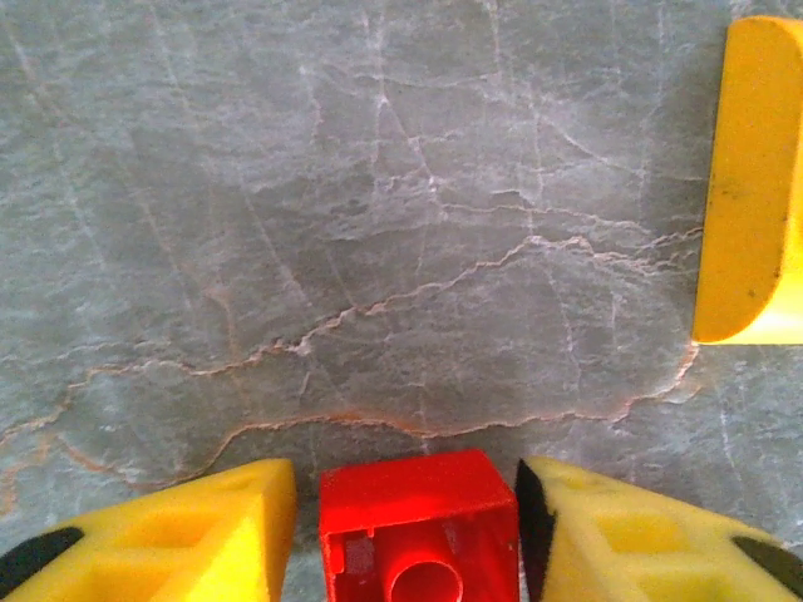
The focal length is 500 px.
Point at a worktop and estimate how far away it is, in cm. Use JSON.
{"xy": [377, 188], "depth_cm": 9.1}
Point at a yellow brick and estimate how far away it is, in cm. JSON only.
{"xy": [753, 188], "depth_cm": 9.0}
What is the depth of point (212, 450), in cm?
9.3
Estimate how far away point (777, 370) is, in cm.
10.9
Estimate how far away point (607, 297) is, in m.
0.101
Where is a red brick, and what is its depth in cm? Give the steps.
Position in the image: (418, 533)
Edge pixels: (320, 526), (517, 526)
Span in pixels = 517 - 320 = 197 px
Real span ≈ 3.1 cm
Distance = focal length · real span / span in pixels = 500 · 3.1 / 197 = 7.9 cm
